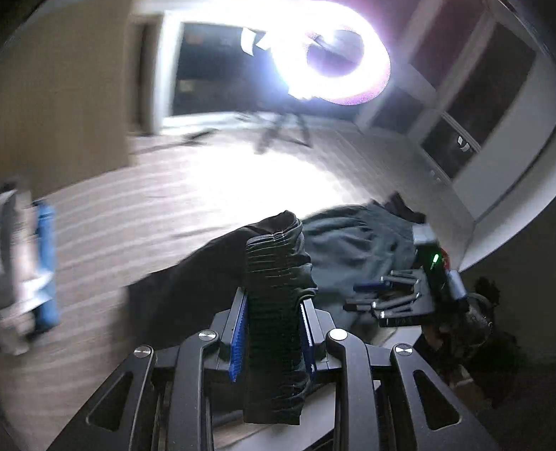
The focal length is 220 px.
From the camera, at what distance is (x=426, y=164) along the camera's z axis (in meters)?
1.104

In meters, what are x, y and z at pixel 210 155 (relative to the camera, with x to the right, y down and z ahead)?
(-0.160, -0.167, 0.482)

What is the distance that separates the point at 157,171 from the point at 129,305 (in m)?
0.283

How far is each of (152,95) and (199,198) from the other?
0.293m

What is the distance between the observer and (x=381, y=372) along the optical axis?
0.061m

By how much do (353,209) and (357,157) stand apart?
0.337 meters

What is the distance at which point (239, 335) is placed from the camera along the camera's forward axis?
0.085 meters

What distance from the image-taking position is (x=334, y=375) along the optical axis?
0.064 metres

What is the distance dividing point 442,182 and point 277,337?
4.805ft

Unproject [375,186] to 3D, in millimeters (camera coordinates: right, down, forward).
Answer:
(320, -130, 661)

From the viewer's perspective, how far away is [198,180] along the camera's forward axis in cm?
43.0

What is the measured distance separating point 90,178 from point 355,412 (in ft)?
1.744

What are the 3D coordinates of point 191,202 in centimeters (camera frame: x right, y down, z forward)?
(-16.5, -4.4, 39.2)

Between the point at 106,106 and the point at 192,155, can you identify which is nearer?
the point at 106,106

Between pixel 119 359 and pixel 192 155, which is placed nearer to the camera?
pixel 119 359

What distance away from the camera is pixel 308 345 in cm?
7.8

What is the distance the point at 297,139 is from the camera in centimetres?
65.5

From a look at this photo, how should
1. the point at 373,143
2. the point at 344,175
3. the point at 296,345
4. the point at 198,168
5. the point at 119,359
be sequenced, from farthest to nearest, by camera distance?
the point at 373,143 → the point at 344,175 → the point at 198,168 → the point at 119,359 → the point at 296,345

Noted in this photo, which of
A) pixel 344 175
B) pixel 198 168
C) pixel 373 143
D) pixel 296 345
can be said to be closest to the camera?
pixel 296 345

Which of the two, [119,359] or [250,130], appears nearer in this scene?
[119,359]

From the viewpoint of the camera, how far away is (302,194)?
507mm

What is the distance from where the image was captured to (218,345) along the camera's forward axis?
0.073 meters

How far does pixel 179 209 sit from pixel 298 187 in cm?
27.5
